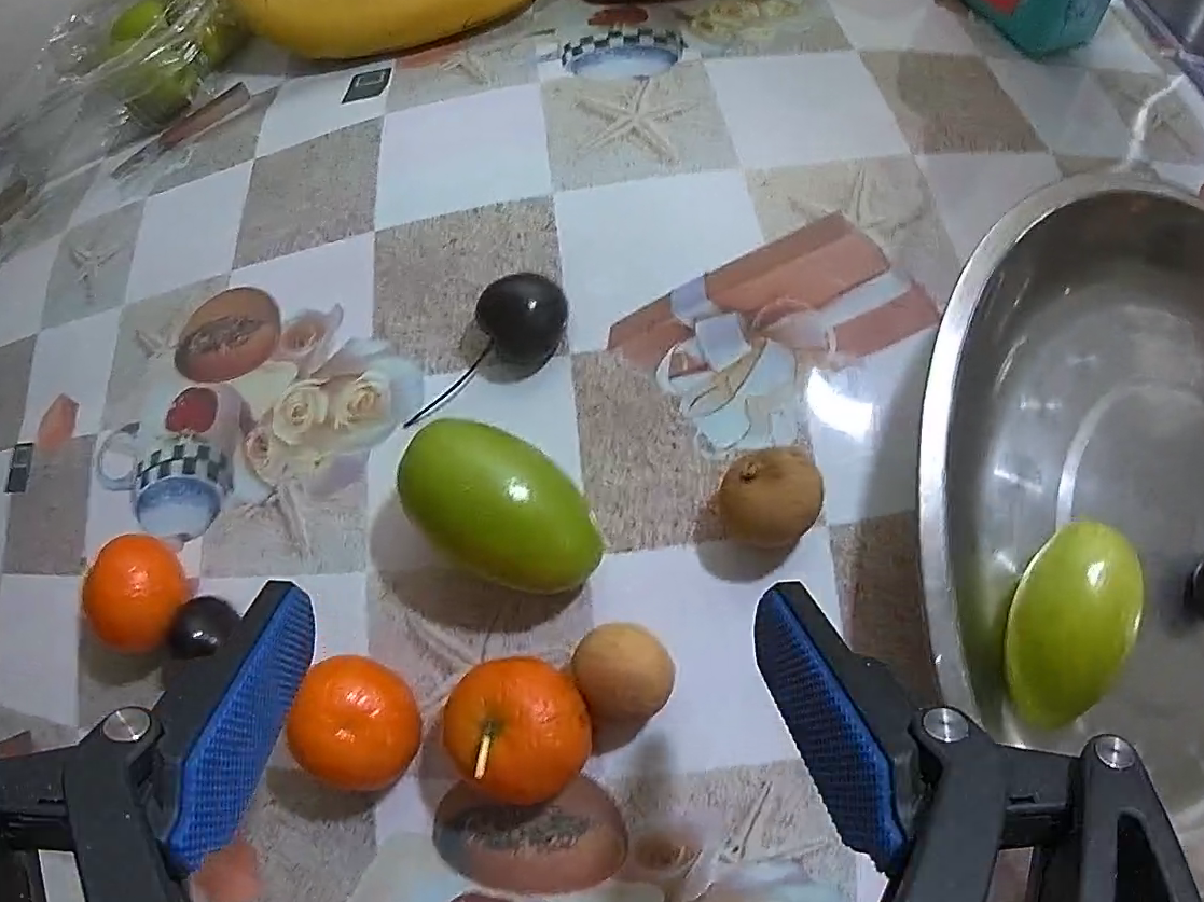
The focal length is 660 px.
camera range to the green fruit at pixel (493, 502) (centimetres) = 16
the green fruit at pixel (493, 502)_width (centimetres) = 3
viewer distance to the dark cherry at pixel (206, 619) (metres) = 0.18
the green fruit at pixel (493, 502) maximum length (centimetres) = 6
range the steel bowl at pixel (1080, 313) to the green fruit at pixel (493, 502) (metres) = 0.20
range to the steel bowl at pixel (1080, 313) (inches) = 6
